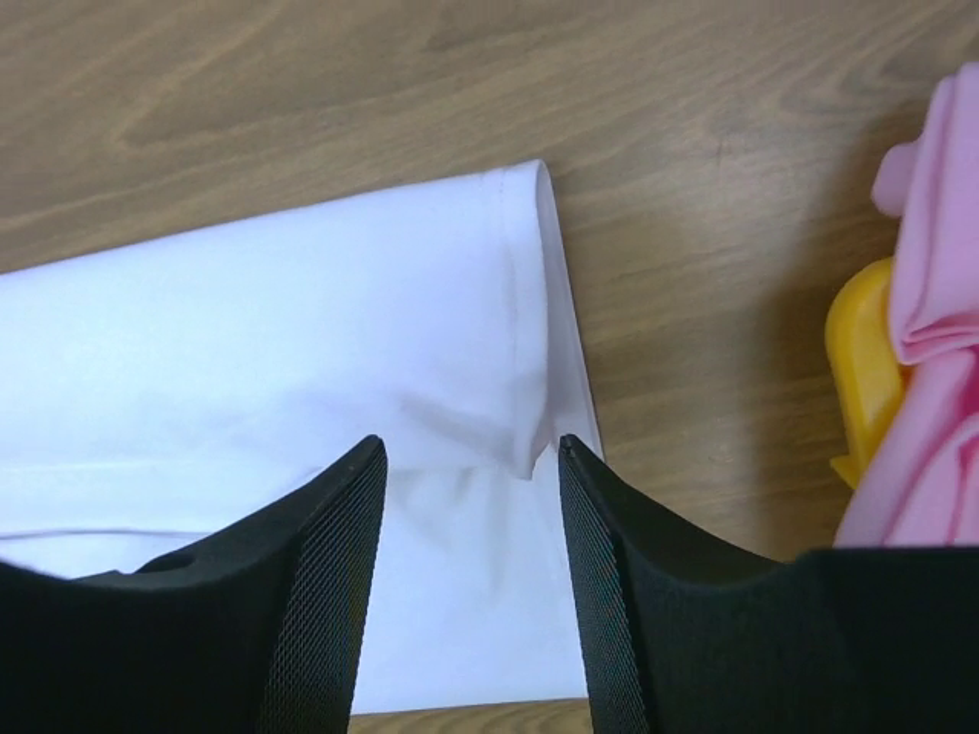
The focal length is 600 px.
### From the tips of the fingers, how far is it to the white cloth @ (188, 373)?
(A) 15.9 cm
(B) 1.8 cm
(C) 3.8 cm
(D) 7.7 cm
A

